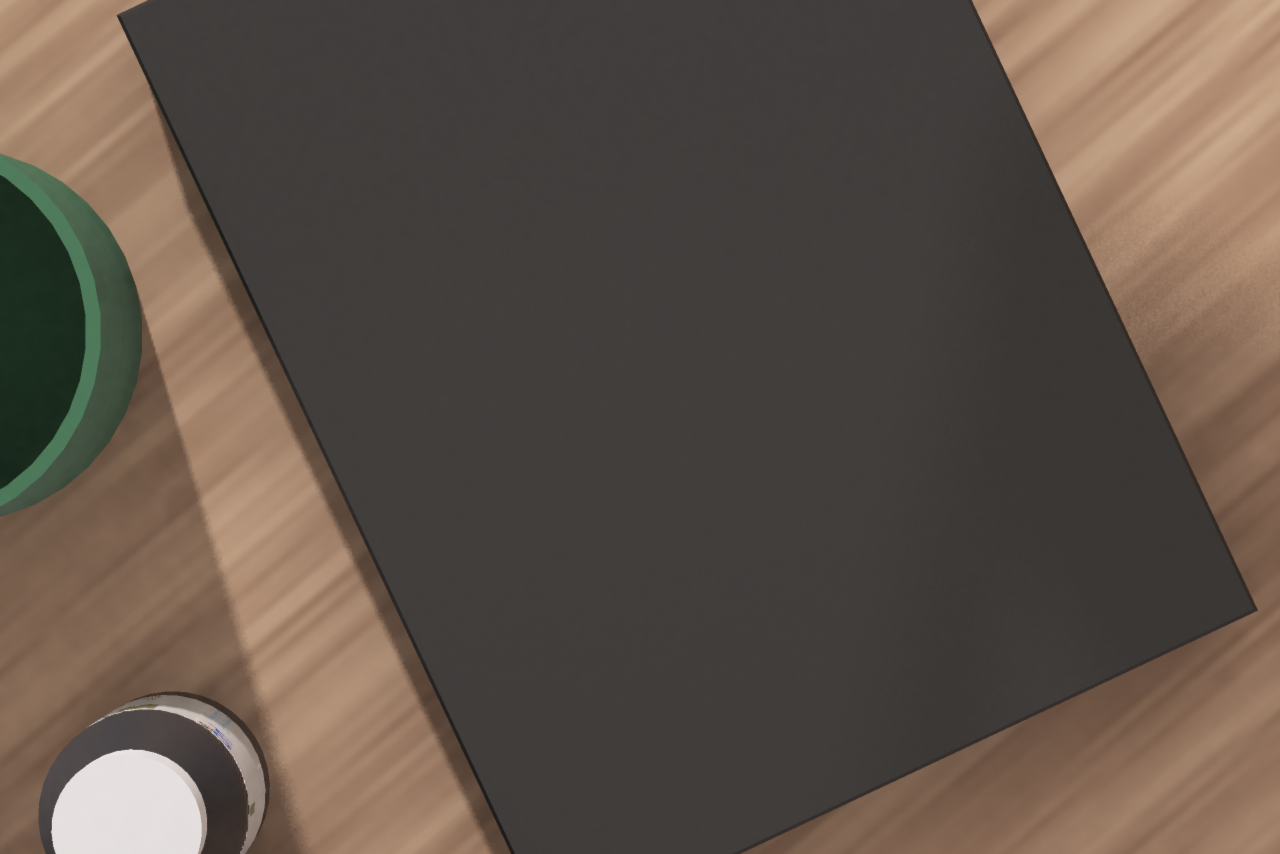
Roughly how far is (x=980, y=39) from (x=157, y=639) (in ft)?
0.731

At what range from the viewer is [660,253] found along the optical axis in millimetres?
1092

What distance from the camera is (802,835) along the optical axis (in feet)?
3.688

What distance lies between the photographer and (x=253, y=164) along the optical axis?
1.092 m

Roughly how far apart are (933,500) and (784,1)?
0.111m

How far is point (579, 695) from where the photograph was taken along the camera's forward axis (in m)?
1.093

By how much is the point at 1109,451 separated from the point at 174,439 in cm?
20.5

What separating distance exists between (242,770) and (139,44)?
157 millimetres

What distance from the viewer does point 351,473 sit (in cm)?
109.2

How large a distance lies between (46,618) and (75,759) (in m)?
0.084

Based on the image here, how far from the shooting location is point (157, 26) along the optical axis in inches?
42.96

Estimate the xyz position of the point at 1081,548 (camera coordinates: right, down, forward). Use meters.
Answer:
(0.094, 0.026, 1.093)

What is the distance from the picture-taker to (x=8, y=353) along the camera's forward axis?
44.05 inches

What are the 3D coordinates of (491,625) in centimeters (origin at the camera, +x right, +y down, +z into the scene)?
(-3.2, 4.2, 109.3)

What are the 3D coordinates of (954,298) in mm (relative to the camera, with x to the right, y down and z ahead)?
(67, -27, 1092)

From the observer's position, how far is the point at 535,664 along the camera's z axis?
43.02 inches

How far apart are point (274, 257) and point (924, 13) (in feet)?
0.486

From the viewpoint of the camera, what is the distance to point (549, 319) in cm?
109.2
